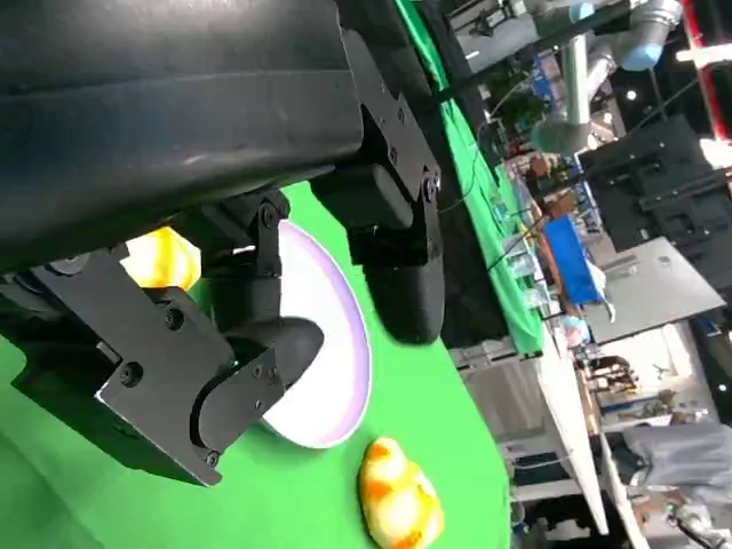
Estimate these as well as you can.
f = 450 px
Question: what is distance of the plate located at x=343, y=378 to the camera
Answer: 43cm

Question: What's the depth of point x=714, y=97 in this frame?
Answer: 429cm

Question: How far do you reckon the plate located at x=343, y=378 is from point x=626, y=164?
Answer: 213cm

